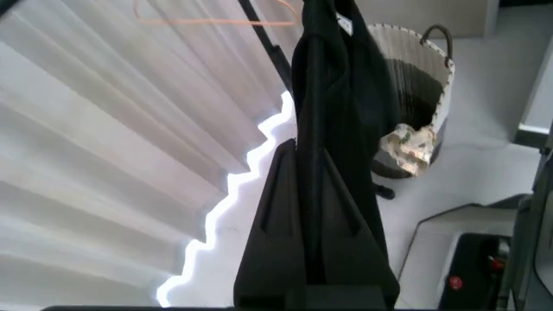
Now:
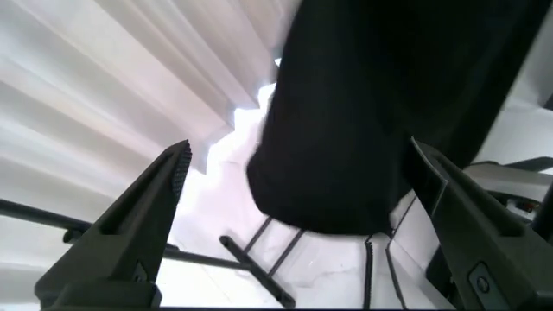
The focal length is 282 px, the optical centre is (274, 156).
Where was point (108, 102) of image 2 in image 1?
[108, 188]
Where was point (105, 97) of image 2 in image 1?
[105, 183]
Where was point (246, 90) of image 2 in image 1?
[235, 156]
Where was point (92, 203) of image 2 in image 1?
[92, 289]
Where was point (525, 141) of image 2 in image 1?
[502, 178]
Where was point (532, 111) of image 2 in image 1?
[501, 148]
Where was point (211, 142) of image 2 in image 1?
[206, 211]
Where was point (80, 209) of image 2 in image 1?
[81, 297]
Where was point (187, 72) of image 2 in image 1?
[180, 149]
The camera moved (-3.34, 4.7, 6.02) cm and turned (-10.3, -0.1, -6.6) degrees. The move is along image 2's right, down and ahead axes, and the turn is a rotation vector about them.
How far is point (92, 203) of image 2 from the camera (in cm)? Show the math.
In image 1: (92, 289)
Lens distortion: small
With the camera's turn undone = (92, 289) rotated by (10.3, 0.1, 6.6) degrees = (93, 211)
Parallax in y = 211 - 203 = 8 px, too small to triangulate
Depth by eye ≈ 107.1 cm
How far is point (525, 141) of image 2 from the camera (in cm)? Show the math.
In image 1: (502, 178)
Lens distortion: small
With the camera's turn undone = (502, 178) rotated by (10.3, 0.1, 6.6) degrees = (500, 153)
Parallax in x = 500 - 525 = -25 px
Pixels from centre = 500 - 274 = 226 px
Depth = (focal length * move right - pixels from centre * move ahead) / parallax = (282 * (-3.34) - 226 * 6.02) / (-25) = (-941.88 - 1360.52) / (-25) = -2302.4 / (-25) = 92.1 cm
